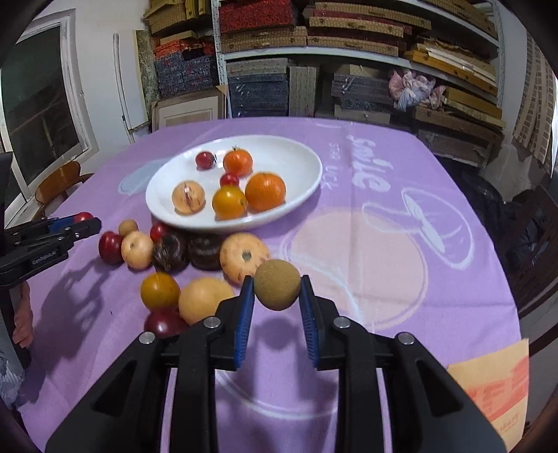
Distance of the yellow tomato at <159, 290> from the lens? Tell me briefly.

About 0.158 m.

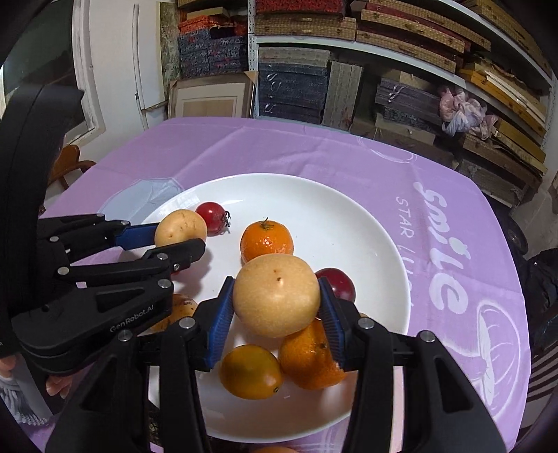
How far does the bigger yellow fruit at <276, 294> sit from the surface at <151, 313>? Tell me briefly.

It comes to 0.059 m.

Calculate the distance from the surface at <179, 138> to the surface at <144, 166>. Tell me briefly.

I'd say 0.130 m.

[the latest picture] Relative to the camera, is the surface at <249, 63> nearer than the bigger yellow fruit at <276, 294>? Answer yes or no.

No.

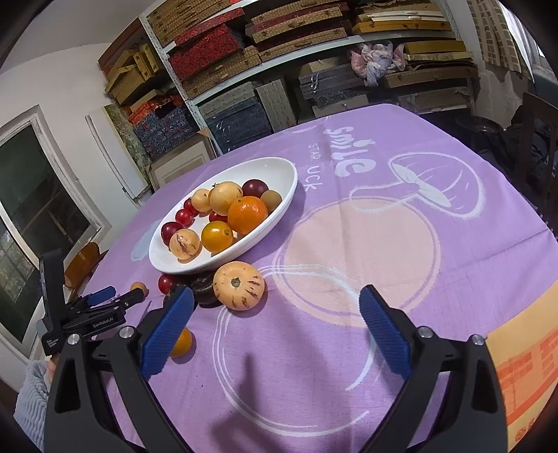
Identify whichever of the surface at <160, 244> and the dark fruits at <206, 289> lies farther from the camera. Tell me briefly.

The surface at <160, 244> is further.

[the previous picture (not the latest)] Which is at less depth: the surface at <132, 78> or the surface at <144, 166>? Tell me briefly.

The surface at <144, 166> is nearer.

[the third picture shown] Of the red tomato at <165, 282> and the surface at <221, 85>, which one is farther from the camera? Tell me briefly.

The surface at <221, 85> lies farther out.

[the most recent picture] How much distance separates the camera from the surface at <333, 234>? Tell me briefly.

Close to 0.221 m.

